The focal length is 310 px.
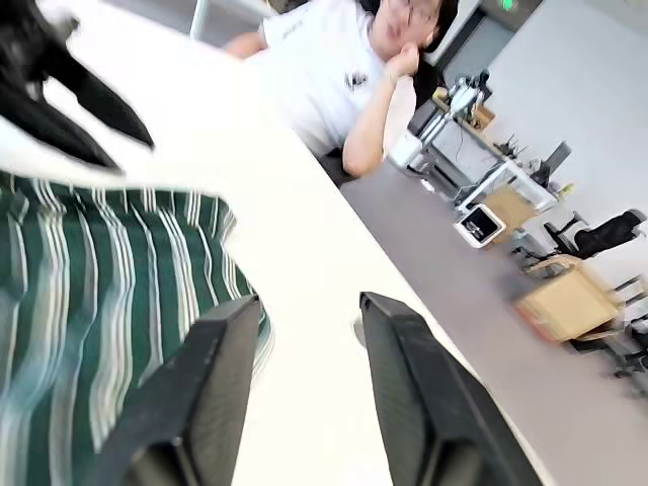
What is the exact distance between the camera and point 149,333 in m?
0.203

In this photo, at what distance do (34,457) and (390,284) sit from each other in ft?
1.159

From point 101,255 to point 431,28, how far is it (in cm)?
96.7

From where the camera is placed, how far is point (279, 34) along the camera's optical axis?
2.934ft

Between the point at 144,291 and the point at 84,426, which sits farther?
the point at 144,291

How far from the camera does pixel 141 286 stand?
0.221 metres

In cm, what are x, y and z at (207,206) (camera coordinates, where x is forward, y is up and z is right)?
(31.2, 6.2, -11.5)

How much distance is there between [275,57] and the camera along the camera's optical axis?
0.884 meters

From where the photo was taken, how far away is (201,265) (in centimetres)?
26.1

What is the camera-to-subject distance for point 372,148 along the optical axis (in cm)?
83.0

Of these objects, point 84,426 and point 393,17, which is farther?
point 393,17

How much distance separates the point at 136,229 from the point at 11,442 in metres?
0.162

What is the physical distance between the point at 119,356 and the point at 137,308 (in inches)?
1.43

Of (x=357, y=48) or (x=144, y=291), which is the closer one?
(x=144, y=291)

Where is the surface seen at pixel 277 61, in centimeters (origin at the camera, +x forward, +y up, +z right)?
(88.1, 59.0, -12.0)

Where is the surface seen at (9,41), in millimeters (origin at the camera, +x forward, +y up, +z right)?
(164, 127, -174)

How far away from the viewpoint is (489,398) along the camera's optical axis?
0.061 meters

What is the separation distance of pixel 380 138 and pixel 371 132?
30mm

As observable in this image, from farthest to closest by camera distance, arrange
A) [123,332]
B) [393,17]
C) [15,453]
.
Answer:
[393,17] > [123,332] > [15,453]

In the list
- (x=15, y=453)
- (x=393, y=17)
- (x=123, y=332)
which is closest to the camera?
(x=15, y=453)

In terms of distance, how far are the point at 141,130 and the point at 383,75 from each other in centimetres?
75.6

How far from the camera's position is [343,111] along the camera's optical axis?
878mm

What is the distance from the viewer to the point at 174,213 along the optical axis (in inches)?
11.17
